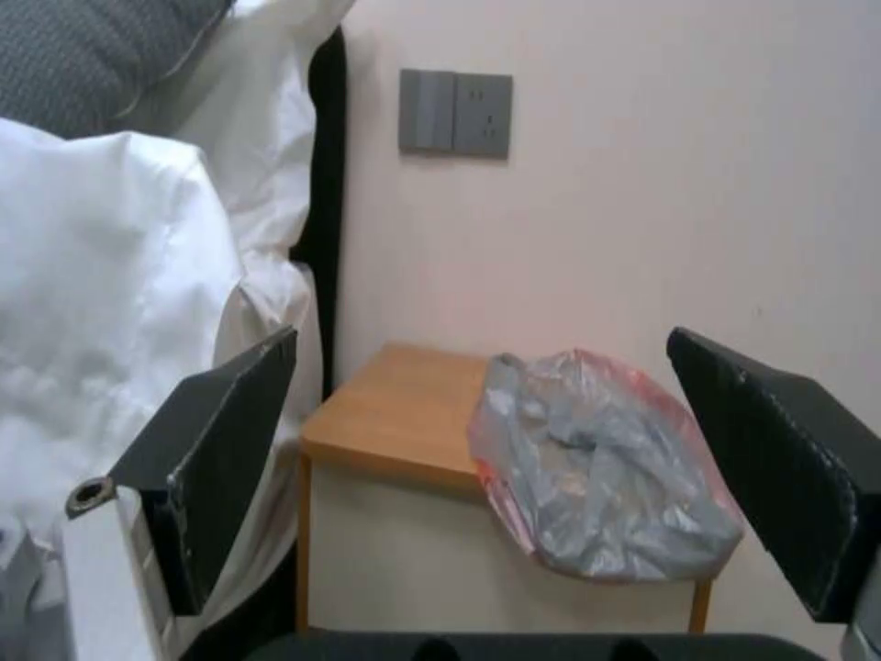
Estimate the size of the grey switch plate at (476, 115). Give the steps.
Physical size ~ 8.5 cm
Edges: (455, 114), (510, 117)
Size in pixels = sqrt((510 - 455)**2 + (117 - 114)**2) = 55 px
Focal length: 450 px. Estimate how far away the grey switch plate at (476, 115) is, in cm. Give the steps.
Depth = focal length * physical size / size in pixels = 450 * 8.5 / 55 = 69.5 cm
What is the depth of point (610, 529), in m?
0.344
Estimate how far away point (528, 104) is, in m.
0.677
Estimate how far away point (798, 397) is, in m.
0.085
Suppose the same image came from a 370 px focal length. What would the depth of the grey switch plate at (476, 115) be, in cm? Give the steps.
Depth = focal length * physical size / size in pixels = 370 * 8.5 / 55 = 57.2 cm
